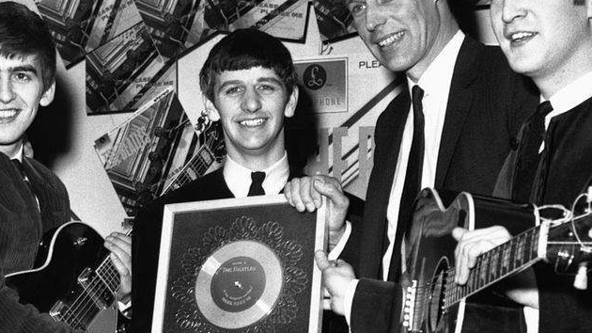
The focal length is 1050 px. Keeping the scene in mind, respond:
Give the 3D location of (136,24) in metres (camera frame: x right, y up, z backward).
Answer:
(-0.73, 0.65, -4.84)

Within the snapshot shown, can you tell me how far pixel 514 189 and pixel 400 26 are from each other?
2.76ft

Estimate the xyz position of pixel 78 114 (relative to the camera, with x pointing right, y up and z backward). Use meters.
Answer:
(-1.02, 0.25, -4.88)

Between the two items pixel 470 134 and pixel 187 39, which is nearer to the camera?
pixel 470 134

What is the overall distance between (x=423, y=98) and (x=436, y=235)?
74cm

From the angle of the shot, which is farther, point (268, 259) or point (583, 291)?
point (268, 259)

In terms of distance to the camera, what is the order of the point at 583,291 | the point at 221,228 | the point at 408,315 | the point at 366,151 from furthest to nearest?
the point at 366,151 → the point at 221,228 → the point at 408,315 → the point at 583,291

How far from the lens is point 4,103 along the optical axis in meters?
3.29

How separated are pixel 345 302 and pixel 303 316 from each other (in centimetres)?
13

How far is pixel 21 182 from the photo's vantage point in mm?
3276

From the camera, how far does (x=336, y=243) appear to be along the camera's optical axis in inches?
133

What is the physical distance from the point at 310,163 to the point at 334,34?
0.57 meters

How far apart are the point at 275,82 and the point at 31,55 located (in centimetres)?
81

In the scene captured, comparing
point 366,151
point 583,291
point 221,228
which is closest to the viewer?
point 583,291

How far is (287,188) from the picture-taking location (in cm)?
322

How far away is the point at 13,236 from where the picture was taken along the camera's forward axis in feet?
10.3

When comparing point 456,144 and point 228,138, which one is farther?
point 228,138

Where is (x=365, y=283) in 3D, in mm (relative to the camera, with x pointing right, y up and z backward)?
(195, -332, -3008)

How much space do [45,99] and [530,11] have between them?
1682mm

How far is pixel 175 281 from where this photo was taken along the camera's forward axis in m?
3.23

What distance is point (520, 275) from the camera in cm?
226

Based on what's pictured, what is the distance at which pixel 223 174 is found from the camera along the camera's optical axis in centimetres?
355

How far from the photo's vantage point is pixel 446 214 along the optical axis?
2487 millimetres
